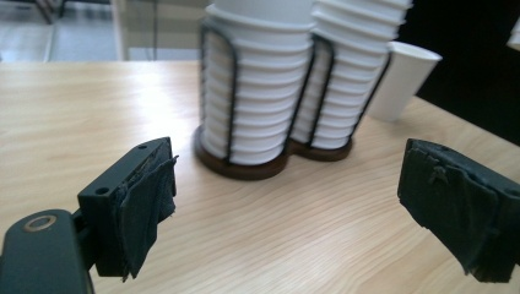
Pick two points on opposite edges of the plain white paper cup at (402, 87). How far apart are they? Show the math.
Real size ≈ 12.4 cm
Edges: (391, 120), (417, 47)
Size in pixels = sqrt((417 - 391)^2 + (120 - 47)^2) = 77 px
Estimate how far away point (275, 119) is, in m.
0.239
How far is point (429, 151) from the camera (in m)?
0.085
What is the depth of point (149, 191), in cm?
7.8
